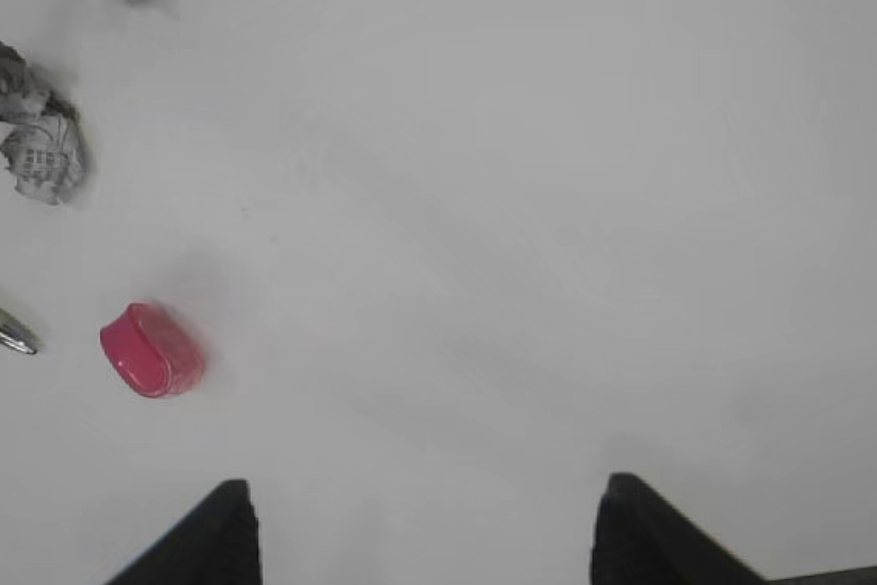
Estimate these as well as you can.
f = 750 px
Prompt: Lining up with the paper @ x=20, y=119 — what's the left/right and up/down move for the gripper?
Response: 0.156 m to the left / 0.028 m up

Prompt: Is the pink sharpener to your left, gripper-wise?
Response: yes

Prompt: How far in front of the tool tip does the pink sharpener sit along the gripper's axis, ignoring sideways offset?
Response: 0.167 m

